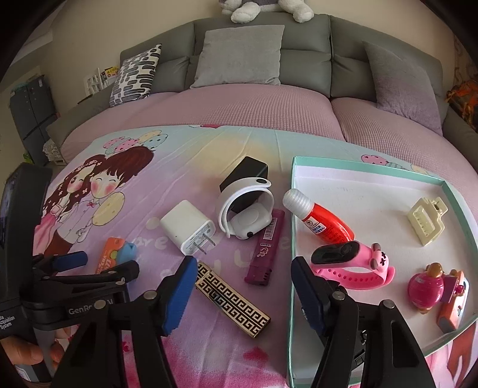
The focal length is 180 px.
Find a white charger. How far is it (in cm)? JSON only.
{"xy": [186, 226], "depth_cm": 16.6}
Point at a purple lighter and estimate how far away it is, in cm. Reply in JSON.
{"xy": [268, 243], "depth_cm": 16.4}
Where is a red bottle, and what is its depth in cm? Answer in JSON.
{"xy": [319, 220], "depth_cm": 14.1}
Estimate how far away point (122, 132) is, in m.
0.43
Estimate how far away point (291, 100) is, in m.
0.47
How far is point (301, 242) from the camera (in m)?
0.17
